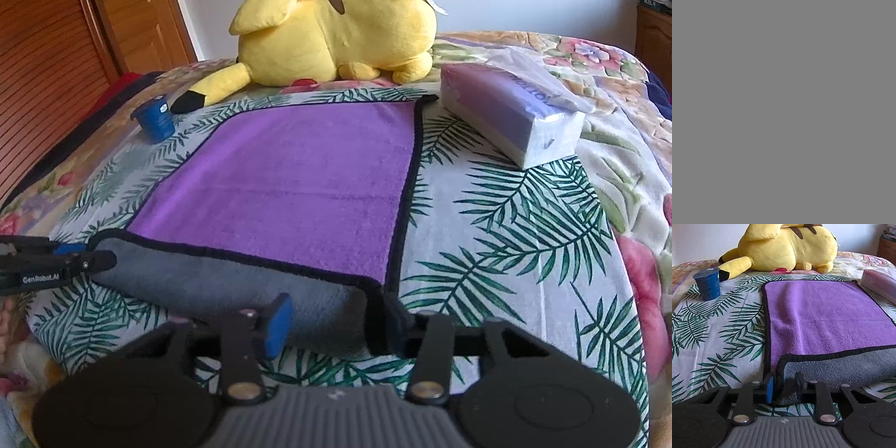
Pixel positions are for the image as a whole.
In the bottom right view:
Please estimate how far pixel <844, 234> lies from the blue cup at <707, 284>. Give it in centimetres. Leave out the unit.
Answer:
155.6
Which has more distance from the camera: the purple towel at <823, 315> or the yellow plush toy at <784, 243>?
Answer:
yellow plush toy
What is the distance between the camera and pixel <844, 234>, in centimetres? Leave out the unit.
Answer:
118.4
